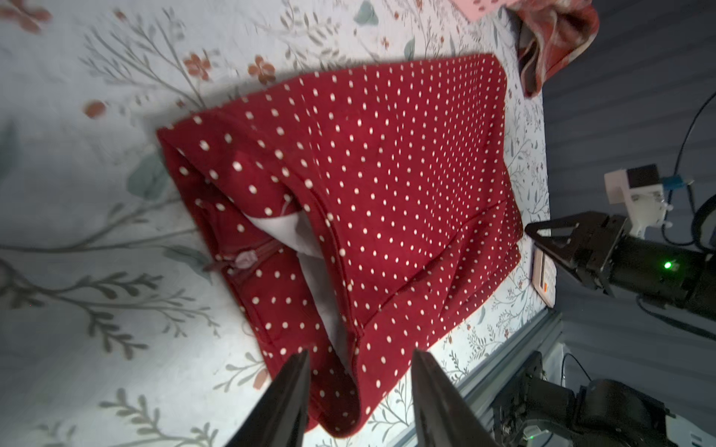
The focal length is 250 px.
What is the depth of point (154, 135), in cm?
11.9
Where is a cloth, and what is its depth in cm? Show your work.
Position in the image: (369, 148)
Opposite edges: (312, 73), (441, 336)
Size in the image = sqrt((441 - 312)**2 + (336 - 73)**2) = 293 px
True size ~ 24.2 cm
Depth = focal length * true size / size in the image = 250 * 24.2 / 293 = 20.6 cm
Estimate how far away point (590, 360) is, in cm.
57.2
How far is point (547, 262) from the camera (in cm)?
48.6
